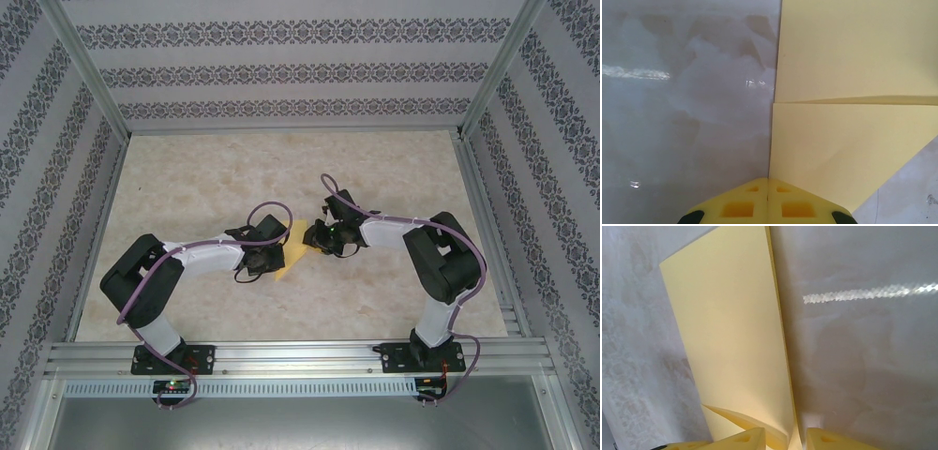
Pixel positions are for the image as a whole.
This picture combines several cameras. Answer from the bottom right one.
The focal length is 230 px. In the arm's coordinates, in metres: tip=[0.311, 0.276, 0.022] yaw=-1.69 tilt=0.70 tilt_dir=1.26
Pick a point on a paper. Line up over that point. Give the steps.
Paper: pixel (728, 316)
Where the gripper would land: (803, 423)
Error right in the image: about -0.044 m
Error up in the image: about 0.044 m
Image right, in the arm's axes = (cos(yaw), sin(yaw)) = (cos(-1.69), sin(-1.69)) = (-0.119, -0.993)
Image up, in the arm's axes = (-sin(yaw), cos(yaw)) = (0.993, -0.119)
Move = error right * image right + error up * image up = -0.044 * (-0.119, -0.993) + 0.044 * (0.993, -0.119) = (0.049, 0.038) m
New position = tip + move = (0.311, 0.276) + (0.049, 0.038) = (0.360, 0.314) m
Length of the move = sqrt(0.049^2 + 0.038^2) = 0.062 m
Lined up before the move (within 0.02 m)? 0.062 >= 0.02, so no
